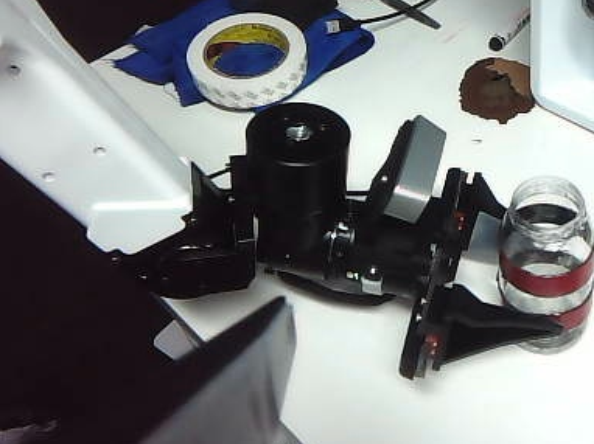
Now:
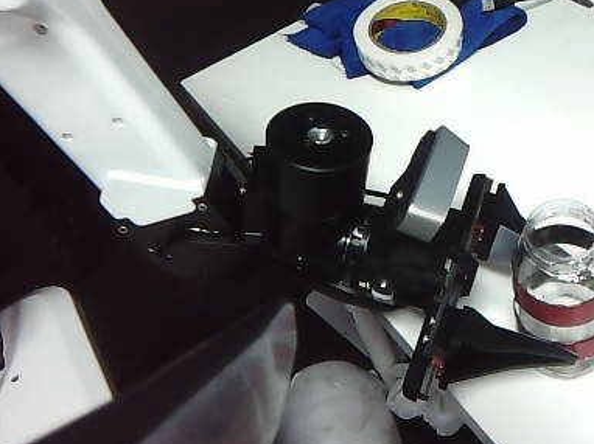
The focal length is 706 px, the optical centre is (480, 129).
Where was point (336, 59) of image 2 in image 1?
[169, 86]
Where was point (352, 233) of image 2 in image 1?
moved
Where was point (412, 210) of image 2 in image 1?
moved
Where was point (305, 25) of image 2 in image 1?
[134, 49]
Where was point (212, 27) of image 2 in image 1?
hidden
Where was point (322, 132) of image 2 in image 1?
moved
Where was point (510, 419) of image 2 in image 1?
out of view
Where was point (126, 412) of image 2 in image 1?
on the gripper
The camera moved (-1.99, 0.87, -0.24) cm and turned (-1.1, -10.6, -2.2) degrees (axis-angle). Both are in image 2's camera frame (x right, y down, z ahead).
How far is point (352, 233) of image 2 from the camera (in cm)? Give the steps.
Match in image 1: it moved, so can't triangulate
Depth ~ 45.7 cm
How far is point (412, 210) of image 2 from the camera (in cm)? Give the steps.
Match in image 1: it moved, so can't triangulate
Depth ~ 41.0 cm
